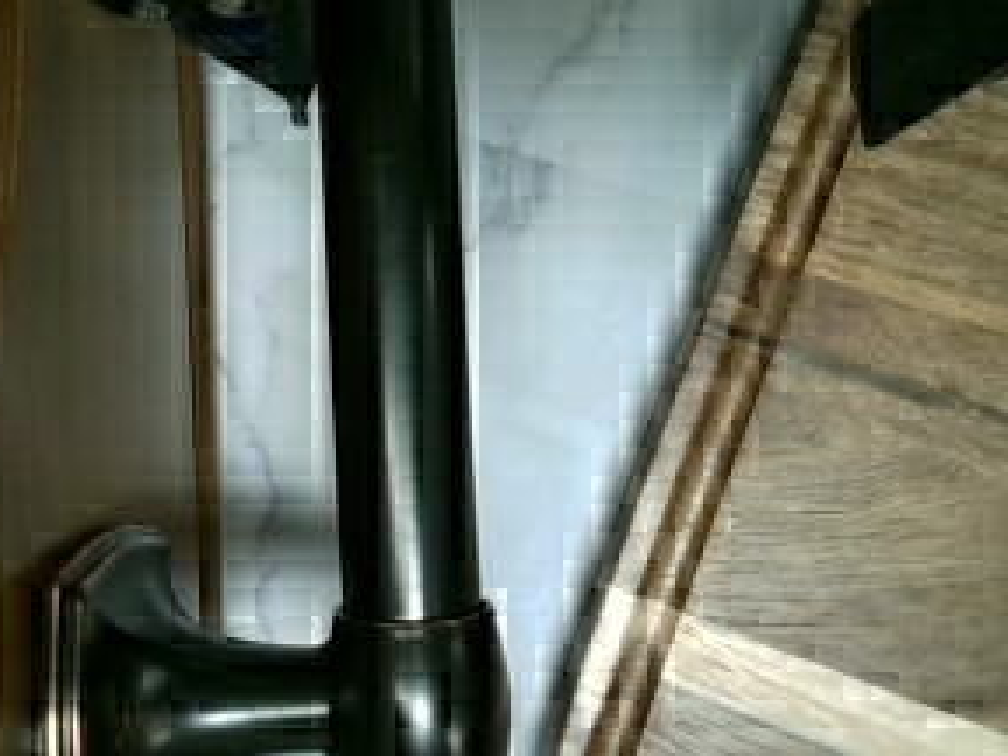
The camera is 9.5 inches above the countertop.
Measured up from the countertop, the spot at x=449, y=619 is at 3.3 inches.
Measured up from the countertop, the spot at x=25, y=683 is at 4.0 inches.
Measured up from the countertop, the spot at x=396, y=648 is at 3.3 inches.
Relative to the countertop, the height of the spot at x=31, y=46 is 3.8 inches.
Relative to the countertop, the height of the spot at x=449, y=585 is 3.2 inches.
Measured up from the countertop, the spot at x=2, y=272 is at 4.3 inches.
